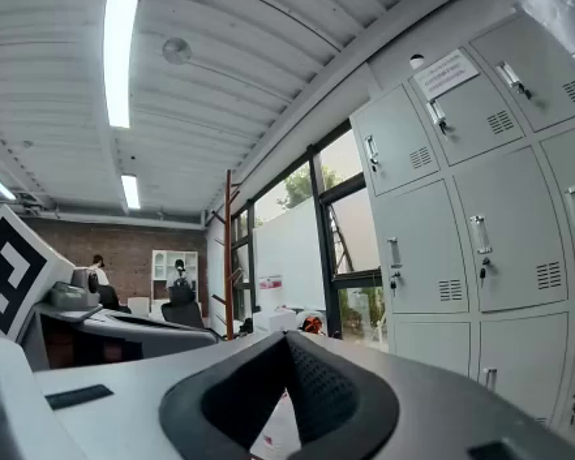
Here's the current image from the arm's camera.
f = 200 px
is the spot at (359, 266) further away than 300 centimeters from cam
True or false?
false

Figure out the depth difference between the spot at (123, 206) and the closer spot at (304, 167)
90 centimeters, approximately.

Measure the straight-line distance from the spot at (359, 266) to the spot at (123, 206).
Approximately 434 centimeters.

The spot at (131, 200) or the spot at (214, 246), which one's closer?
The spot at (131, 200) is closer.

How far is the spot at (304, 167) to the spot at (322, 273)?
roughly 131 centimeters

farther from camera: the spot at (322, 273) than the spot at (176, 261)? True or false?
false

